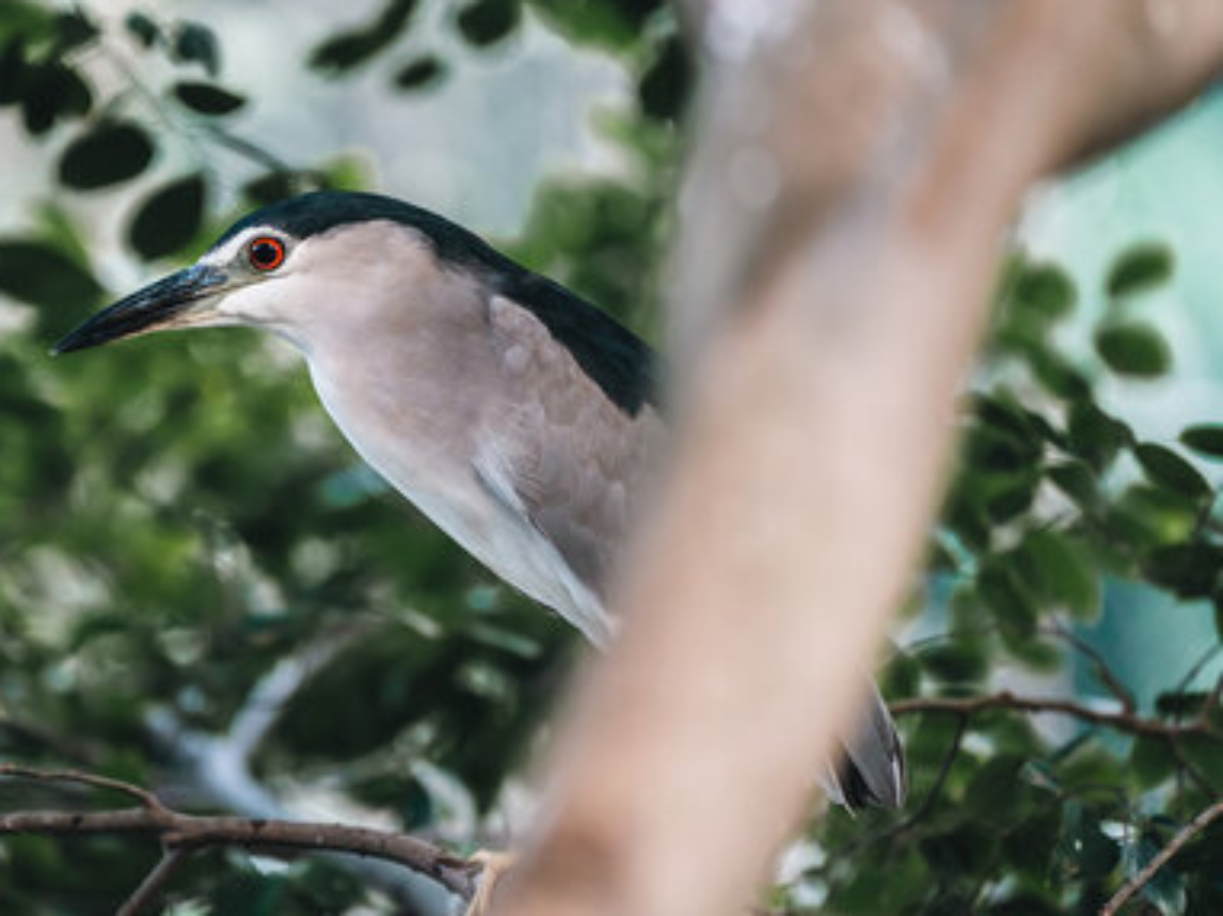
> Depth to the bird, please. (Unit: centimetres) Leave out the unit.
151.3
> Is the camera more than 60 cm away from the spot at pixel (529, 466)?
Yes.
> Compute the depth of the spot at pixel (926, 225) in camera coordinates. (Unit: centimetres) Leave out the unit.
87.5
